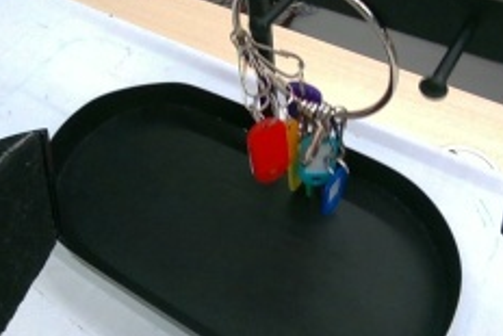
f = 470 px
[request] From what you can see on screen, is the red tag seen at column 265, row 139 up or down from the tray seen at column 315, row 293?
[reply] up
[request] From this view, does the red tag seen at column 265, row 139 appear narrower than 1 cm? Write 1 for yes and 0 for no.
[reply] 0
